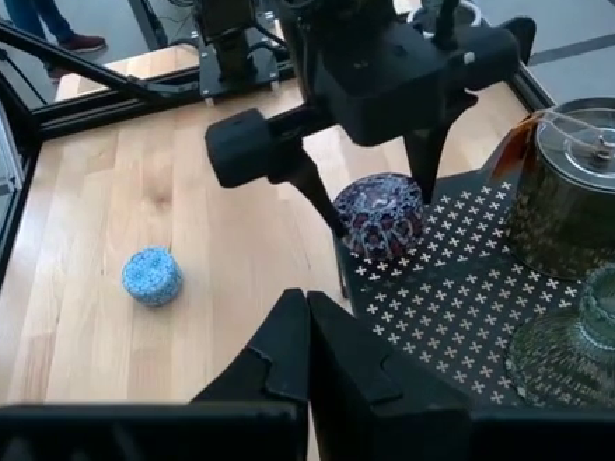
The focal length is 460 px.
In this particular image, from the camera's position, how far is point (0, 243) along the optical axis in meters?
0.587

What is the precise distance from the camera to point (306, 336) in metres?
0.080

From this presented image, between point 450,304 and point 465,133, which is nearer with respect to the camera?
point 450,304

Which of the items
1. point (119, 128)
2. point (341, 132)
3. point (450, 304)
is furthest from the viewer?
point (119, 128)

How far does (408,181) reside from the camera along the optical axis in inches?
12.71

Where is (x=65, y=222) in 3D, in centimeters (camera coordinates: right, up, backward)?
(-33.8, 1.2, -60.3)

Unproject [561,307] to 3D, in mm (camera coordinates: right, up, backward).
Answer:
(163, -50, -308)

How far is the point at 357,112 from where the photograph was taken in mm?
217

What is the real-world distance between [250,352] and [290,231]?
470 mm

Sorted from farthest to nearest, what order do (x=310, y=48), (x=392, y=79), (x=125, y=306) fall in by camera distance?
(x=125, y=306) > (x=310, y=48) > (x=392, y=79)

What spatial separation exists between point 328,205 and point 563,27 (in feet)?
7.380

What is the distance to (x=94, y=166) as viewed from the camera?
66.5cm

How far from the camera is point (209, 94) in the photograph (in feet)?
2.270

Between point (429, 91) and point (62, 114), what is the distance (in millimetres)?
706

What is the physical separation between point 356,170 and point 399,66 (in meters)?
0.371

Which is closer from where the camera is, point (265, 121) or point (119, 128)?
point (265, 121)

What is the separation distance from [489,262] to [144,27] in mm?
1944

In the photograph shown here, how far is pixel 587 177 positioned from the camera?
26.1 cm

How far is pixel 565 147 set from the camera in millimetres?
277

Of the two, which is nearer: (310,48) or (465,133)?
(310,48)

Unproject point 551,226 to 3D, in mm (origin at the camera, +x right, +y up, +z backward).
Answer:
(148, 3, -292)

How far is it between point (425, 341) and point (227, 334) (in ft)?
0.774

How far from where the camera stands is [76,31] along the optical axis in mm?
2624
